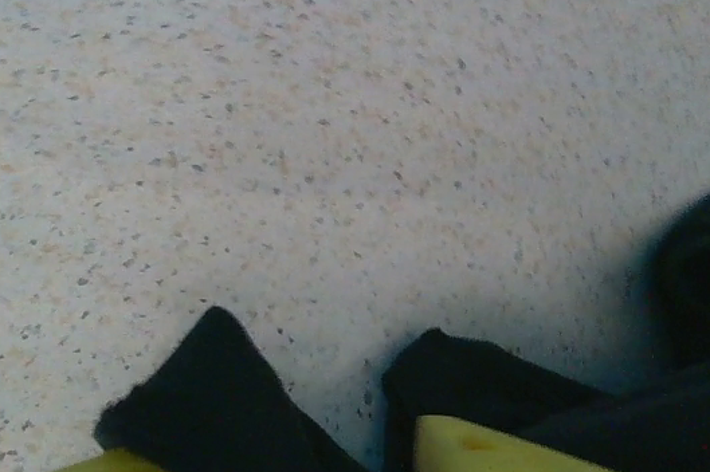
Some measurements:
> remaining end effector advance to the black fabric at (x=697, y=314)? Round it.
Close to 11 cm.
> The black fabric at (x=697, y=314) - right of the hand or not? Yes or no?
Yes.
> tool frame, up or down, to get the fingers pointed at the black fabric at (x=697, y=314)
Move the gripper down.
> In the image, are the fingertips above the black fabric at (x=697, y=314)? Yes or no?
No.
